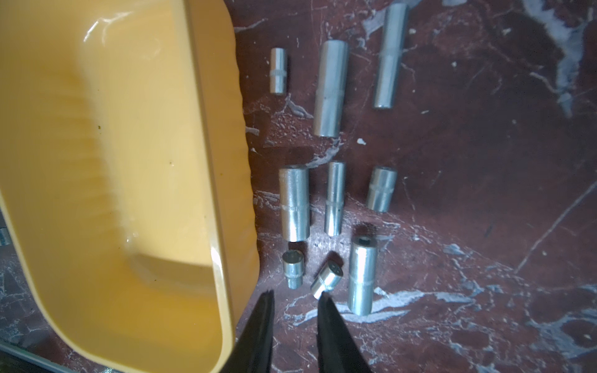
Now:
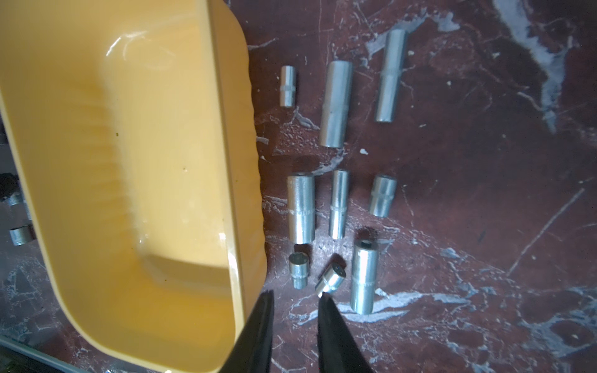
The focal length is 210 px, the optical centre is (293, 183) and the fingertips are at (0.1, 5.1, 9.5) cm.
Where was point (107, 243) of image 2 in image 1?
[90, 243]
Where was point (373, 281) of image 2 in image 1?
[372, 280]
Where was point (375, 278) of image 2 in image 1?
[374, 277]
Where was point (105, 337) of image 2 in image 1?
[90, 343]
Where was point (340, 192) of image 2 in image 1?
[335, 185]
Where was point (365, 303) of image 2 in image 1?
[363, 303]
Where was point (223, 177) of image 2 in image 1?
[204, 170]
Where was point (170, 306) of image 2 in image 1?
[159, 307]
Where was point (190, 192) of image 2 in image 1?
[177, 188]
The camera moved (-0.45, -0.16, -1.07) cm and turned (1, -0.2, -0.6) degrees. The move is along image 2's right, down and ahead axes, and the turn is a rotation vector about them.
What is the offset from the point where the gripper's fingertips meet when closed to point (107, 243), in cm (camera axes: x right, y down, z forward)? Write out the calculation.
Match in image 1: (90, 243)
Lens distortion: small
Corrected for the turn = (90, 243) rotated by (-1, 0.2, 0.6) degrees = (90, 245)
Disparity in x = 90 - 107 = -17 px
Pixels from centre = 90 - 293 = -203 px
Depth = (focal length * move right - pixels from centre * move ahead) / disparity = (210 * (-0.45) - (-203) * (-1.07)) / (-17) = (-94.5 - 217.21) / (-17) = -311.71 / (-17) = 18.3 cm
Right of the camera: about -16.3 cm
Down from the camera: about 4.9 cm
From the fingertips = (right, down, depth) - fingertips = (-16.3, 4.9, 18.3) - (0.1, 5.1, 9.5) = (-16.4, -0.2, 8.8) cm
If I closed now, would that point be between the fingertips? no
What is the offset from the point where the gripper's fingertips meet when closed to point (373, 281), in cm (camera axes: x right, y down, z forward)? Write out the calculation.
Match in image 1: (372, 280)
Lens distortion: small
Corrected for the turn = (372, 280) rotated by (-1, 0.2, 0.6) degrees = (372, 285)
Disparity in y = 285 - 281 = 4 px, too small to triangulate
Estimated depth: about 14.7 cm
Right of the camera: about 5.6 cm
Down from the camera: about 6.4 cm
From the fingertips = (right, down, depth) - fingertips = (5.6, 6.4, 14.7) - (0.1, 5.1, 9.5) = (5.5, 1.3, 5.2) cm
If I closed now, would that point be between the fingertips? no
